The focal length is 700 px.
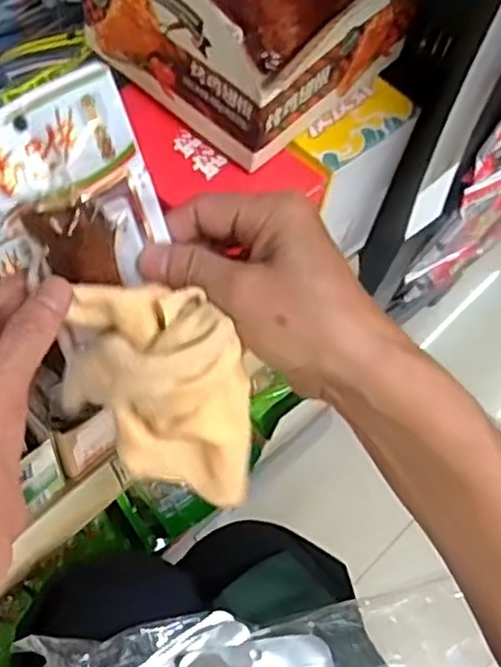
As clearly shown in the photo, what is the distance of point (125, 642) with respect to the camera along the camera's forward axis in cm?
39.8

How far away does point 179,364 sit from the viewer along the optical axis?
33.4cm

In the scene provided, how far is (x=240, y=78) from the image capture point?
45.9 cm

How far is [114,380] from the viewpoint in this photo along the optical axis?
0.356m

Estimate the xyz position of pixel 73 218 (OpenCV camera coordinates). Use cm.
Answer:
(-9.0, -5.6, 35.5)

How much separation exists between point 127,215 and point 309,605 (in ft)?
0.915

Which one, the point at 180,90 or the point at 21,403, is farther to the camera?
the point at 180,90

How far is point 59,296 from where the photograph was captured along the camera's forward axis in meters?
0.335

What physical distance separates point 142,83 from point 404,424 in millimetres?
322

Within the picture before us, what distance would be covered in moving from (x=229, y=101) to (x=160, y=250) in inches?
5.64

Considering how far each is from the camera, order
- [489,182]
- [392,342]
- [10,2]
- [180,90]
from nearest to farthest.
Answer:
[392,342], [180,90], [489,182], [10,2]

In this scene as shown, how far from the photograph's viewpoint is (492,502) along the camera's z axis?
1.116 feet

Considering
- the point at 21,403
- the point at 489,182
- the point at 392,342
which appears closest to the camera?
the point at 21,403

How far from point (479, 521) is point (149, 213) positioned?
0.222 metres

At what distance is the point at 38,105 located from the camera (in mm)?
343

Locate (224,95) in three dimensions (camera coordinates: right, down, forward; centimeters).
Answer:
(-2.0, -14.6, 47.8)

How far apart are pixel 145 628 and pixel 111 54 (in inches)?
15.82

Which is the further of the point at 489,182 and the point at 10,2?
the point at 10,2

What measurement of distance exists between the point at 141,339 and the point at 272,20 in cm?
24.8

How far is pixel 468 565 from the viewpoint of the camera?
1.167ft

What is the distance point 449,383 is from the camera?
0.346 metres

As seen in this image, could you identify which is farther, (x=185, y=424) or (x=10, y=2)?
(x=10, y=2)

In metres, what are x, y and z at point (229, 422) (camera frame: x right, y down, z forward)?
(-0.012, 0.048, 0.366)
